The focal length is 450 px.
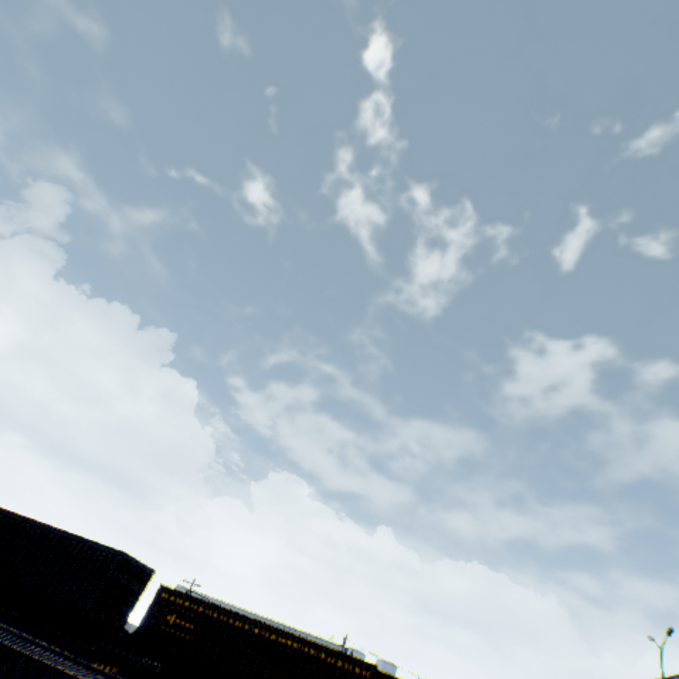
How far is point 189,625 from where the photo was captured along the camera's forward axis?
877 inches

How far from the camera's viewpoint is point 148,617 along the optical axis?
2277 cm

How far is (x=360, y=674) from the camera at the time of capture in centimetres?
1973

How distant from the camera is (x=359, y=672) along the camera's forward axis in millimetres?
19773
